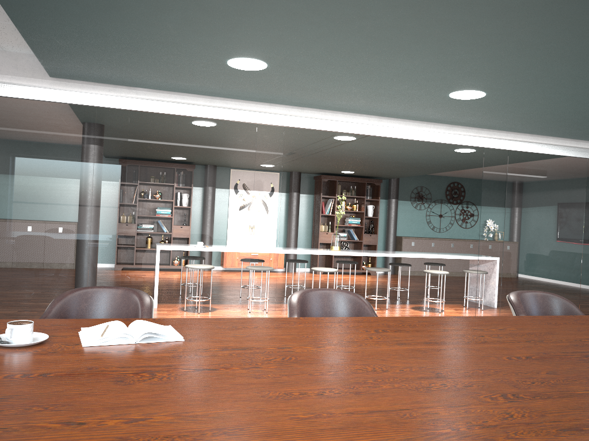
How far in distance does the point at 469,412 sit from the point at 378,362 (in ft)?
1.22

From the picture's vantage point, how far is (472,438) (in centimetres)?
93

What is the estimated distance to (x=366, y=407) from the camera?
3.49ft

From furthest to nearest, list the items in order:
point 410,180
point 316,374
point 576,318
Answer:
1. point 410,180
2. point 576,318
3. point 316,374

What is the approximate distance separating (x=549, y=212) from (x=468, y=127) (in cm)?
130

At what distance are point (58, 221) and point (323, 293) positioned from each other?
8.00 feet

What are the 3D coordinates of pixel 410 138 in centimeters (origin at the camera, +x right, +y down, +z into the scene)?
(107, -76, 471)

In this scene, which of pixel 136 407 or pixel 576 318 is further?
pixel 576 318

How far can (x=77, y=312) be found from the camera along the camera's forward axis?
2.08m

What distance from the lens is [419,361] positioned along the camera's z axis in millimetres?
1441

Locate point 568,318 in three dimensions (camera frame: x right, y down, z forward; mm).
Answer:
(1221, 440, 2277)

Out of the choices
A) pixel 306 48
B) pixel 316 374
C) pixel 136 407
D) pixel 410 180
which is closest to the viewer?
pixel 136 407

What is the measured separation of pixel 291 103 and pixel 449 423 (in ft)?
11.3

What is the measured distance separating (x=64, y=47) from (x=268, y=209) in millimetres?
1992

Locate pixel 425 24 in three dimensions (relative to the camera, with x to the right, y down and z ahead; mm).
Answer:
(614, -919, 2394)

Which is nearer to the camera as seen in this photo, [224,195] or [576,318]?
[576,318]

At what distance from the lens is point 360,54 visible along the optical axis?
2.86 meters

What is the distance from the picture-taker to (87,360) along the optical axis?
1.29 metres

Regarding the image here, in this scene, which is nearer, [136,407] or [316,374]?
[136,407]

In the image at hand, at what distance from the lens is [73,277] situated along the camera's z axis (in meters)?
3.91

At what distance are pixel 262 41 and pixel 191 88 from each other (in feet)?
4.14

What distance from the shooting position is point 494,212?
16.5 feet

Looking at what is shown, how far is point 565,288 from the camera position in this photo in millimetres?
5275
